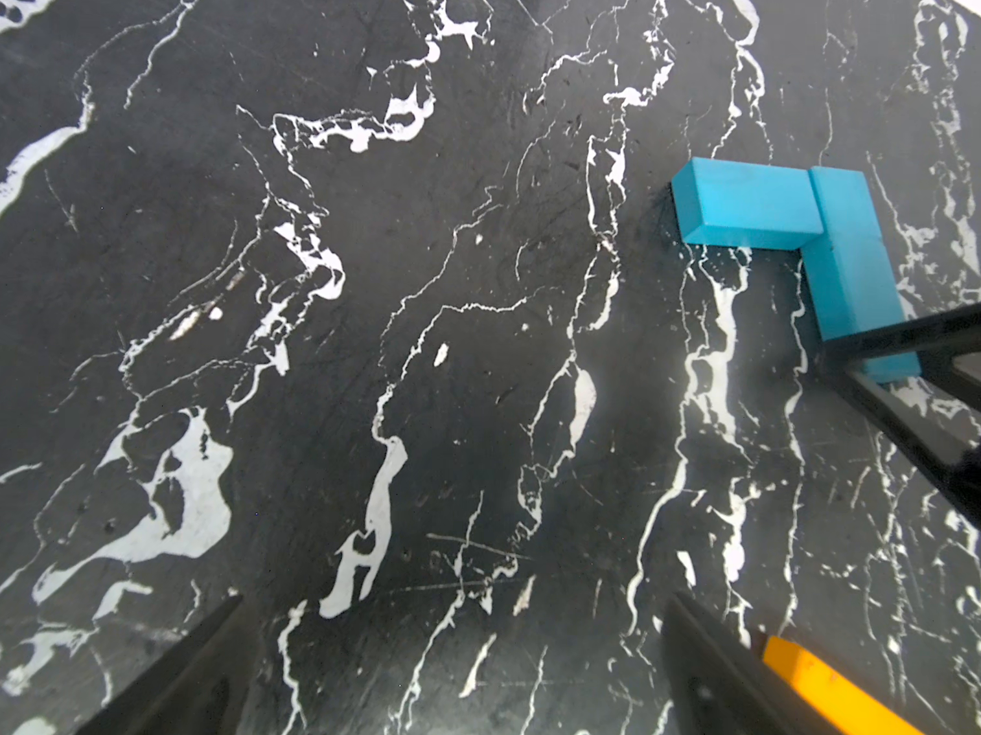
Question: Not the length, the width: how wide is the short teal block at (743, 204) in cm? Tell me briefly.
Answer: It's about 3.2 cm across.

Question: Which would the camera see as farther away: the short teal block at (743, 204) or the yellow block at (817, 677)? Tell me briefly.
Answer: The short teal block, I'd say.

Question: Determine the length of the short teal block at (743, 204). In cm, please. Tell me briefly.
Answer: 6.3 cm.

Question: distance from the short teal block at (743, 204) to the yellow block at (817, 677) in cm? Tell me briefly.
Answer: approx 16.1 cm

